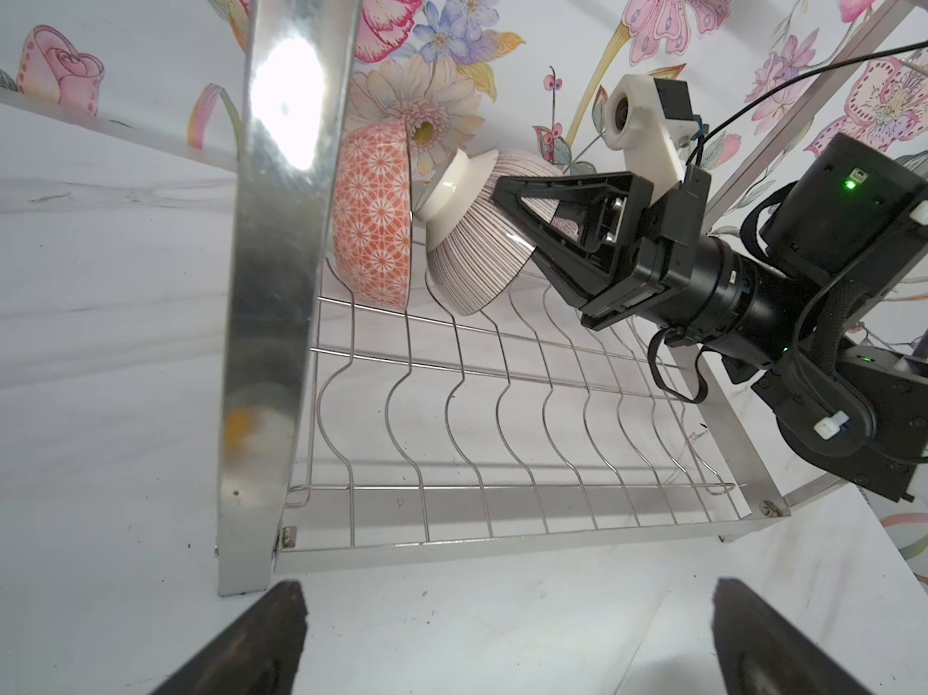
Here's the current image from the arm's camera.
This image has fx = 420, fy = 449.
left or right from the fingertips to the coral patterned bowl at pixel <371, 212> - Left
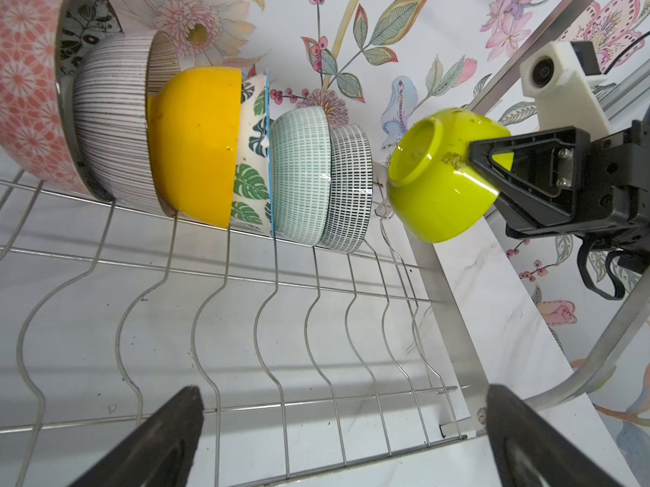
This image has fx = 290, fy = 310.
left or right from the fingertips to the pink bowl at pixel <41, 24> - Left
